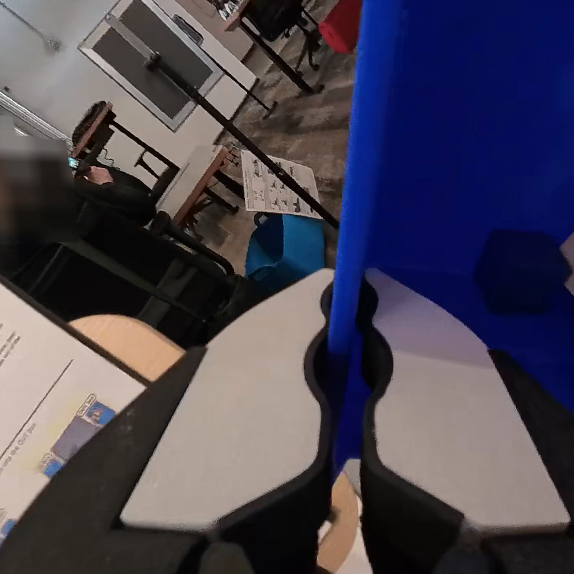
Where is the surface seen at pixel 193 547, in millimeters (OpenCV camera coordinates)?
(-12, 35, 61)

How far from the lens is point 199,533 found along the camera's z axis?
63 millimetres

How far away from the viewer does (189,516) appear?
6.5 cm

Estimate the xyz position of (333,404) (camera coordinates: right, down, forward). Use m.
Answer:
(0.012, 0.029, 0.109)

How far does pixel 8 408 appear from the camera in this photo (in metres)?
0.31

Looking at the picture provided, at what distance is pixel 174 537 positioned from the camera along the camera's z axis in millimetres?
63

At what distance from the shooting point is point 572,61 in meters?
0.14

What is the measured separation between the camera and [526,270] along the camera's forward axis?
0.16 m

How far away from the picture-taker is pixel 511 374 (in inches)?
3.24

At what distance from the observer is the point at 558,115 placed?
0.15 metres

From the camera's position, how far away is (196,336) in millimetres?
1749
